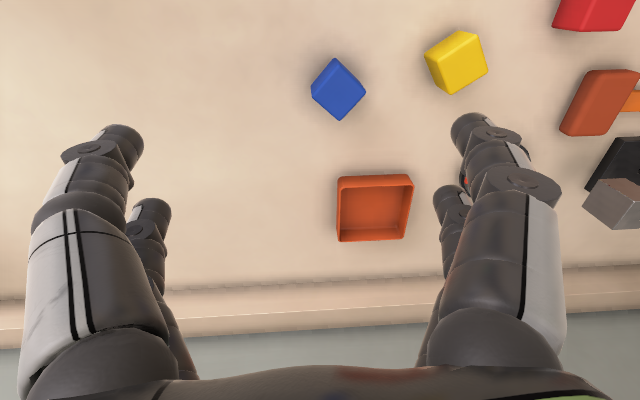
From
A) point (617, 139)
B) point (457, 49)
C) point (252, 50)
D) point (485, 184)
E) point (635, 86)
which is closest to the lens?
point (485, 184)

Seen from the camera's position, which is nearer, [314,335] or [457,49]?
[457,49]

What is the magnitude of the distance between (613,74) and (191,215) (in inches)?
25.71

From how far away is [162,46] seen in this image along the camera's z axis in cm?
35.2

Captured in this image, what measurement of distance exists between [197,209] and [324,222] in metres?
0.225

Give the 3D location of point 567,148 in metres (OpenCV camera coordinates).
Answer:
(0.405, -0.084, 0.471)

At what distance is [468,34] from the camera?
333 mm

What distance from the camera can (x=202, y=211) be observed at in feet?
1.647

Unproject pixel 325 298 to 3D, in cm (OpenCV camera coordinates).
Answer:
(1.1, 20.4, 59.8)

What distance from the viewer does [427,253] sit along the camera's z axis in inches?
23.61

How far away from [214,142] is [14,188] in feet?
1.091

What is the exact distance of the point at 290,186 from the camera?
0.483 m

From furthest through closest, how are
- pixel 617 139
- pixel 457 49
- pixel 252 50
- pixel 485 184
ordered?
pixel 617 139
pixel 252 50
pixel 457 49
pixel 485 184

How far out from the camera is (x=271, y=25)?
0.346m

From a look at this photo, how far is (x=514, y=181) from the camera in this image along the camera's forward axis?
7.5cm

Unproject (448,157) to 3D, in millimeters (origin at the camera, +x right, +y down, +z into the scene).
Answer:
(209, -69, 468)

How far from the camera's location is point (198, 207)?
1.629 ft

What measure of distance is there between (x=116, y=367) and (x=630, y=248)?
923 millimetres

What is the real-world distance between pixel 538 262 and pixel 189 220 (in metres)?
0.534

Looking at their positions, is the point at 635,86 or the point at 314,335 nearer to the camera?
the point at 635,86

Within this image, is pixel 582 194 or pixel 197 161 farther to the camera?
pixel 582 194

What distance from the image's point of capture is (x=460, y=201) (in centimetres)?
13.3

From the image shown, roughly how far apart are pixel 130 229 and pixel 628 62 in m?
0.609
